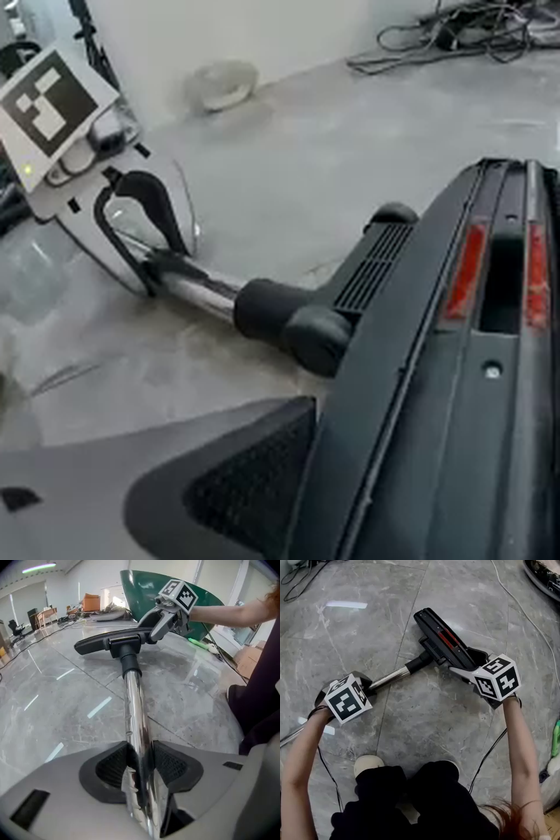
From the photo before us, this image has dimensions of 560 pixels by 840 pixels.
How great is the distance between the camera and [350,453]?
0.084 metres

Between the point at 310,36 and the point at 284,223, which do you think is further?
the point at 310,36

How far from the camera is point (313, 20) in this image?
82.4cm

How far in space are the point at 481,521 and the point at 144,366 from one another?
27.2cm

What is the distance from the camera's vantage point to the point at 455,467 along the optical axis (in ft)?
0.228

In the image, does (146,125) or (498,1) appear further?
(146,125)

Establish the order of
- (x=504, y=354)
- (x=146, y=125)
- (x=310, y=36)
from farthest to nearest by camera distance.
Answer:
1. (x=146, y=125)
2. (x=310, y=36)
3. (x=504, y=354)

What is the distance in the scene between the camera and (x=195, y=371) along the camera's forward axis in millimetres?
263

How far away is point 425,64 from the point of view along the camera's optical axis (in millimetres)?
629

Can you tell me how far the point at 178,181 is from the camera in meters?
0.331

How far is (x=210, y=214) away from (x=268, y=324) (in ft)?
0.833

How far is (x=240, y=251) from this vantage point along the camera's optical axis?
13.66 inches

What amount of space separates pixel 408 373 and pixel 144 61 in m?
1.041

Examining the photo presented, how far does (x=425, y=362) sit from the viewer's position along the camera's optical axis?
0.094 m

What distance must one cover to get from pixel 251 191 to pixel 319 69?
24.98 inches

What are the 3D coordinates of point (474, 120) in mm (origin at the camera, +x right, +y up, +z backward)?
(224, 199, -363)

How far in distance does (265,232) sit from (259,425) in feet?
0.905

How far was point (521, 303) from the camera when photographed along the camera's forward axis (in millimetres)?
91

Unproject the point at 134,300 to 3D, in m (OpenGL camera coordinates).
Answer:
(-0.138, -0.021, -0.364)

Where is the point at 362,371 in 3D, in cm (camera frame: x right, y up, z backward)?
(2.2, -2.7, -10.2)

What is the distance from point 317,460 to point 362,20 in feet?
3.477

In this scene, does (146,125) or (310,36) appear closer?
(310,36)

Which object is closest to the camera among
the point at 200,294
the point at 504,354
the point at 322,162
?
the point at 504,354
